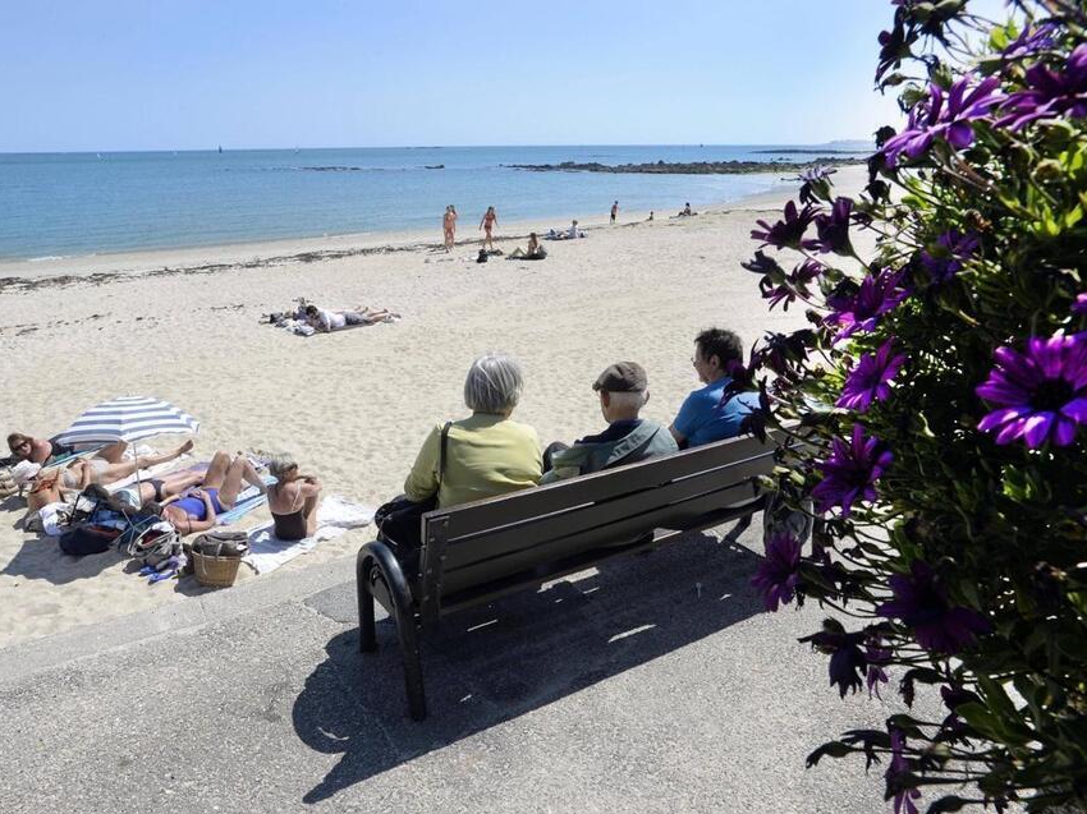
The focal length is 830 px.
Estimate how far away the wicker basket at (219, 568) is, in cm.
514.8
